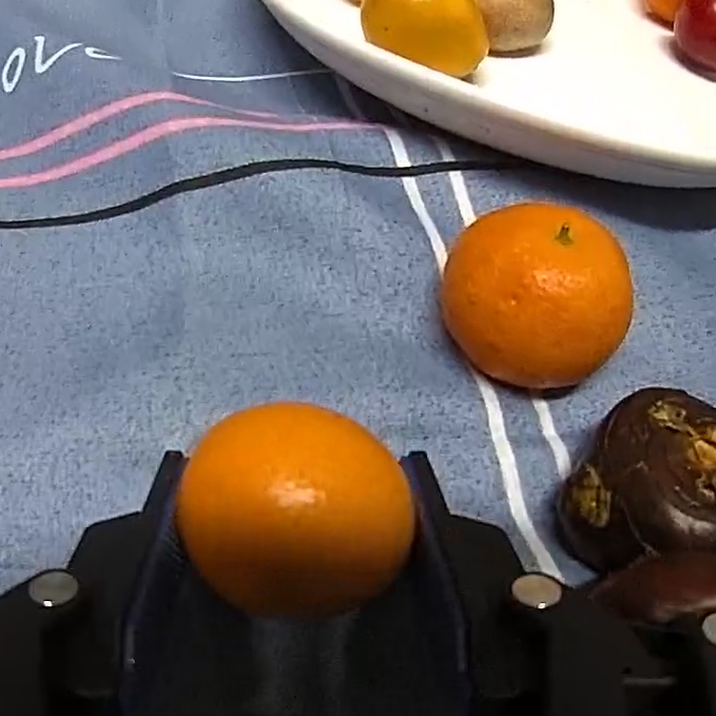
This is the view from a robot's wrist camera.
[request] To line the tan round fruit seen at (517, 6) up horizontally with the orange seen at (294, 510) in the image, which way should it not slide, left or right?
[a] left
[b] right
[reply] [b]
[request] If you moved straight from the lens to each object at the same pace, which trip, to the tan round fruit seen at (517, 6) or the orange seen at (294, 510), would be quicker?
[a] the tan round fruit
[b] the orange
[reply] [b]
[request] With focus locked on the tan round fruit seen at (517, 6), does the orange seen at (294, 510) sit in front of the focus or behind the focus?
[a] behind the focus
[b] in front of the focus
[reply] [b]
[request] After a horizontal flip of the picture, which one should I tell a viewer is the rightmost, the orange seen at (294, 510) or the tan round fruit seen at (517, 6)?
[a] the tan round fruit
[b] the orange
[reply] [b]
